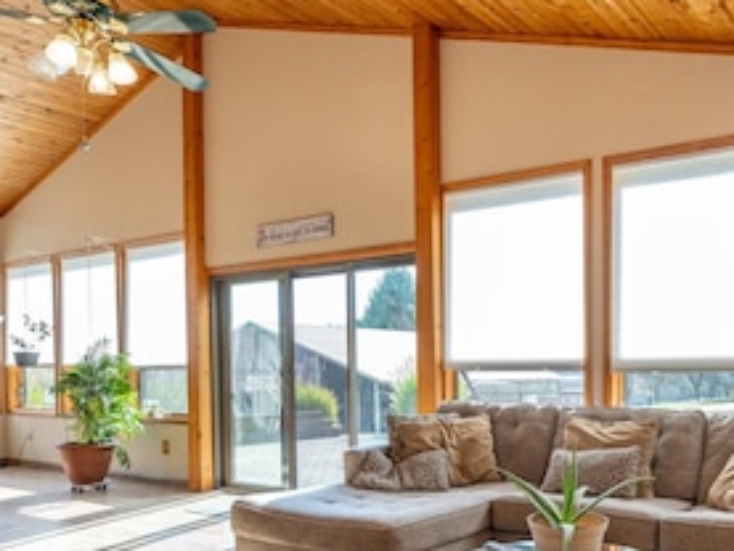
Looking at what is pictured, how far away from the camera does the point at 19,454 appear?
908 centimetres

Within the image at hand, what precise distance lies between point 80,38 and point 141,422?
14.7 feet

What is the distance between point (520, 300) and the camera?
475cm

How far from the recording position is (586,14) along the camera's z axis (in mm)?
4241

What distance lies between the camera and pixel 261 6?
619 cm

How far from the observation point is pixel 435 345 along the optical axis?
5.12 m

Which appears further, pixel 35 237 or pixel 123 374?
pixel 35 237

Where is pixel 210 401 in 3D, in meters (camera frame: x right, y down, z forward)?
(-1.36, 1.20, 6.87)

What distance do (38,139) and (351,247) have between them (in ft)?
13.9

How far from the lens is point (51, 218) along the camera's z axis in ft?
29.2

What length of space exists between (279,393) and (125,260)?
7.94 feet

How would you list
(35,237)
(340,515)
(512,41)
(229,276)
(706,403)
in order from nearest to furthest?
(340,515) → (706,403) → (512,41) → (229,276) → (35,237)

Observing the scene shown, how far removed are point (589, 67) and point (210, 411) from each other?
4.51 meters

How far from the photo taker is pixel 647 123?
421 centimetres

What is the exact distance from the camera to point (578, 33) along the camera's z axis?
15.0 feet

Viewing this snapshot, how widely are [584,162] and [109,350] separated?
5.52 metres

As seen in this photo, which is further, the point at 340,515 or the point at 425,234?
the point at 425,234

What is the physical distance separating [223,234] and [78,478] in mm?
2565

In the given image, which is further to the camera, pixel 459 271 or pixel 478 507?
pixel 459 271

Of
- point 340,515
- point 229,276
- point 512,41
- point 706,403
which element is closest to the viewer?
point 340,515

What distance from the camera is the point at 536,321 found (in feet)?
15.3

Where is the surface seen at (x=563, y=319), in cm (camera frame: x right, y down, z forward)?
(132, 28, 451)

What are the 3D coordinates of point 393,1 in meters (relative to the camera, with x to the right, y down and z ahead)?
(0.26, -1.83, 5.19)
